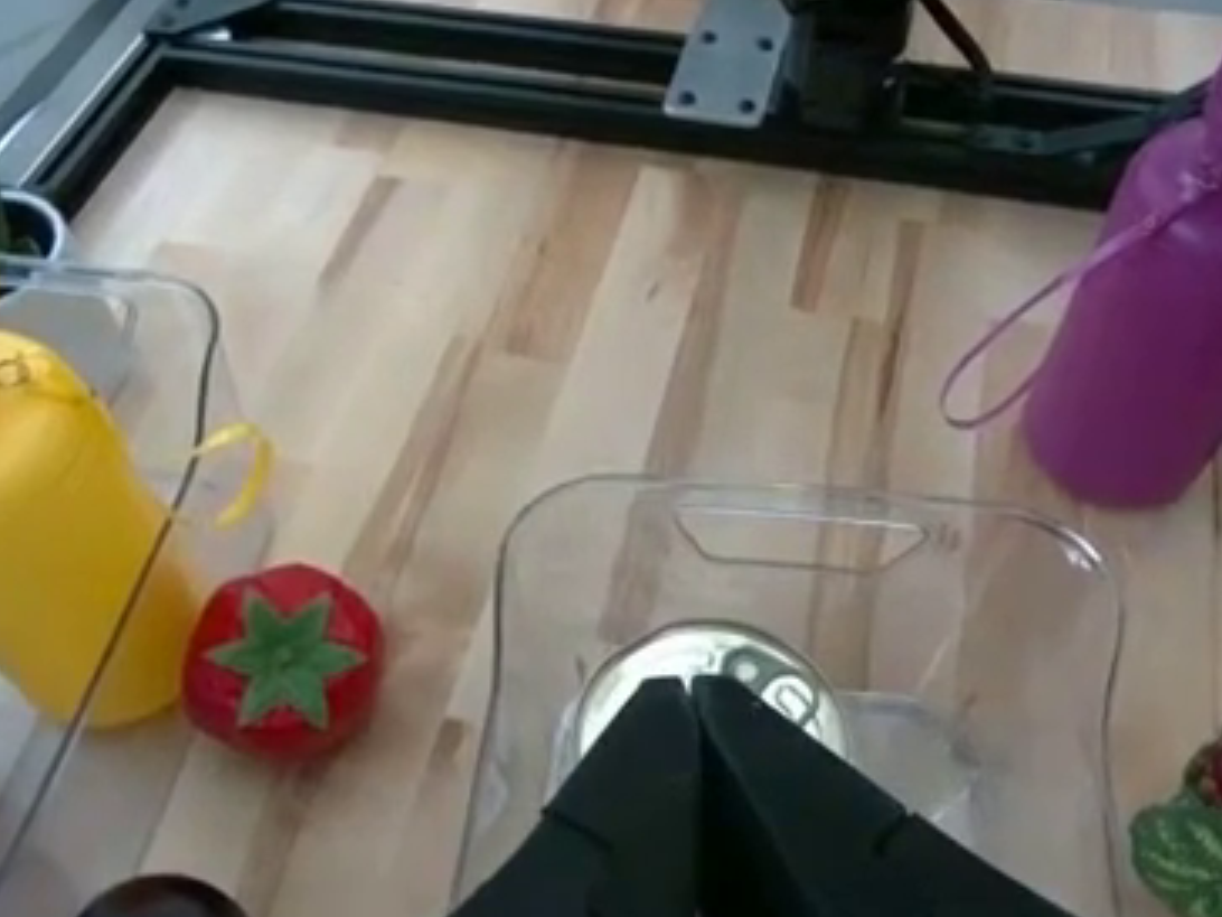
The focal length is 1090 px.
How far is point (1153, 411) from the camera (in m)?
0.384
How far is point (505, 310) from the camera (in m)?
0.502
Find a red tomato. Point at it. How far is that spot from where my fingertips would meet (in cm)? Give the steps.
Where the fingertips would meet: pixel (693, 718), depth ≈ 11.0 cm
Red tomato: pixel (283, 666), depth ≈ 34.2 cm
Forward = object depth − fingertip depth = 34.2 − 11.0 = 23.2 cm
Right of the fingertips ≈ -10.7 cm
Down from the fingertips ≈ 2.5 cm
Straight-line distance = √(forward² + right² + down²) = √(23.2² + (-10.7)² + 2.5²) = 25.7 cm
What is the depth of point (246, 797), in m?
0.375
